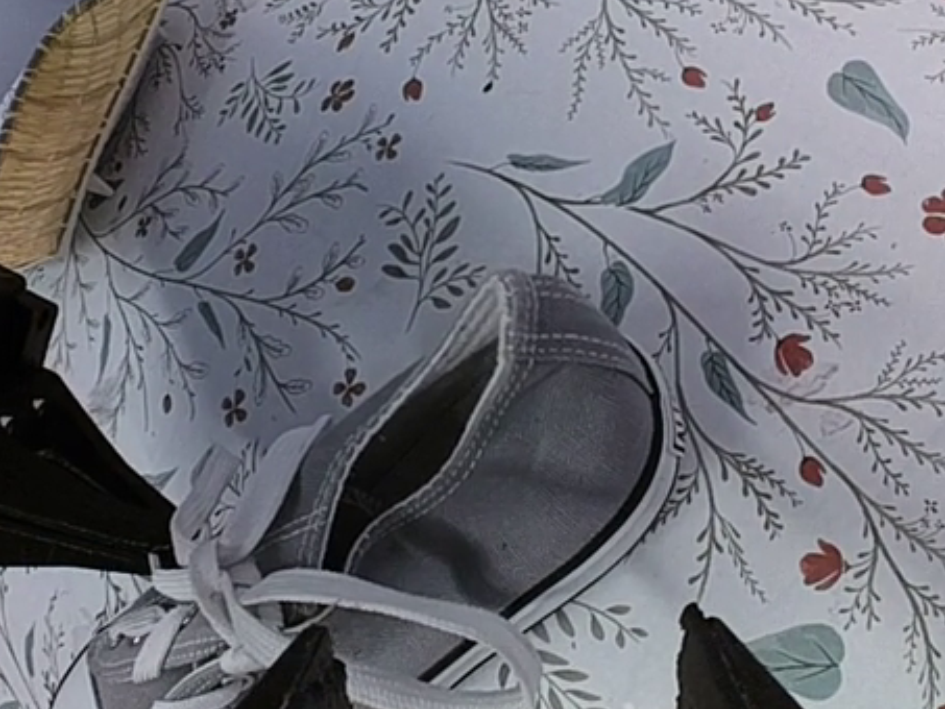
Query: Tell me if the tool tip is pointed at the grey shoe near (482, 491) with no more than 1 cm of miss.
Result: No.
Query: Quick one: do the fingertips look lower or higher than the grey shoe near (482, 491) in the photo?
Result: Lower.
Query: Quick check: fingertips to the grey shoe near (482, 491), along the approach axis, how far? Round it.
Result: About 0.06 m.
